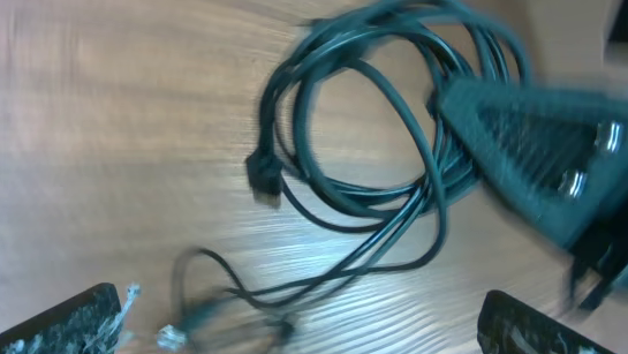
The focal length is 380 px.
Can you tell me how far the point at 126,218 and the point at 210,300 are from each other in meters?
0.09

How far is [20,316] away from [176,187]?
0.406 feet

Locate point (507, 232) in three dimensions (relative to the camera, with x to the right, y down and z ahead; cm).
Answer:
(28.9, 8.3, 56.5)

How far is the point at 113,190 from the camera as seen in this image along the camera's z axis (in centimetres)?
26.0

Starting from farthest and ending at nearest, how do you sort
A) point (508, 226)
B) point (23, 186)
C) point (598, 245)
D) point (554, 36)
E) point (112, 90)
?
point (554, 36)
point (508, 226)
point (112, 90)
point (23, 186)
point (598, 245)

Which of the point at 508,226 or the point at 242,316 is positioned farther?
the point at 508,226

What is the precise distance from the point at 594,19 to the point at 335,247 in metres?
0.79

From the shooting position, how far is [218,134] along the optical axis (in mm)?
319

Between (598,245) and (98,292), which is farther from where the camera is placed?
(598,245)

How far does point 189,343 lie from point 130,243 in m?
0.08

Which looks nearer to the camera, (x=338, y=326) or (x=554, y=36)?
(x=338, y=326)

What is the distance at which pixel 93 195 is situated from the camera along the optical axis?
252 millimetres

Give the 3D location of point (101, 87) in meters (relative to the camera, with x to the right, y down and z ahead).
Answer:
(-0.157, -0.067, 0.271)

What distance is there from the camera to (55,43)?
259mm

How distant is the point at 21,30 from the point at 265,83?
0.19 meters

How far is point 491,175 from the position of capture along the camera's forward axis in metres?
0.15

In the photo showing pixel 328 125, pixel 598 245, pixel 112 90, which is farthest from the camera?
pixel 328 125

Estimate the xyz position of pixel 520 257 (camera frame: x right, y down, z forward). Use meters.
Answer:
(0.310, 0.121, 0.569)

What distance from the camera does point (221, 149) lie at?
0.32 m

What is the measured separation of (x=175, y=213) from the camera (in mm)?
282

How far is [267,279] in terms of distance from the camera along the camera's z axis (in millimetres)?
315

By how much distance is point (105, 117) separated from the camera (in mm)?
268

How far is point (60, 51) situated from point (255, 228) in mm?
197
